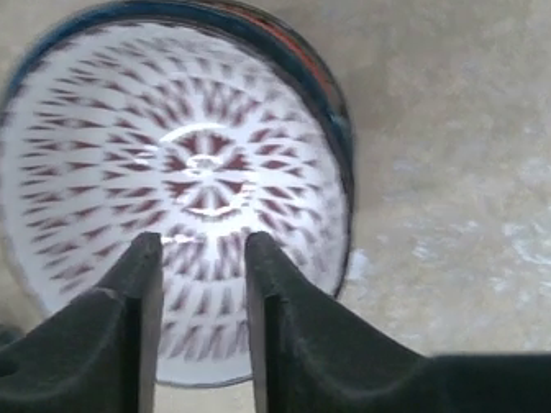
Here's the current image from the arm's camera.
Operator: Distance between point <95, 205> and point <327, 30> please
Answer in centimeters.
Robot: 12.7
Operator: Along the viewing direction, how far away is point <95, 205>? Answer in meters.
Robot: 0.225
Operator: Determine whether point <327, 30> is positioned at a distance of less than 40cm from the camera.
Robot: yep
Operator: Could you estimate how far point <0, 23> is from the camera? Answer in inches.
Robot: 12.1
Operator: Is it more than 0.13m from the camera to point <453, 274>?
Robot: yep
